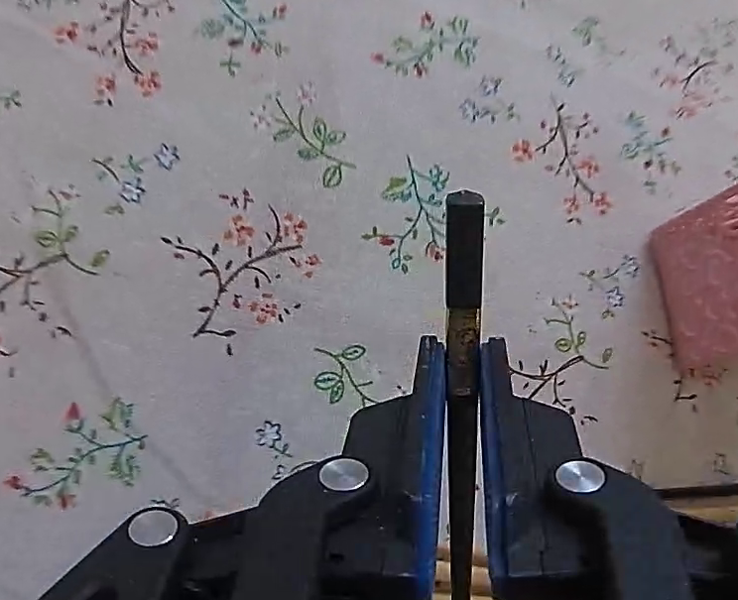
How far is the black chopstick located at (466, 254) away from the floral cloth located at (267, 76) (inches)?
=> 6.6 in
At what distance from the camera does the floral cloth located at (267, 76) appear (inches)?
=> 9.2 in
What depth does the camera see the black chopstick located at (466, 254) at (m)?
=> 0.101 m
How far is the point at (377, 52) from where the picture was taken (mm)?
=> 248 mm
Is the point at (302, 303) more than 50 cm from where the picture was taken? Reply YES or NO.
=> NO
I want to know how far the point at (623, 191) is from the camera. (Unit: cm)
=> 26.7 cm
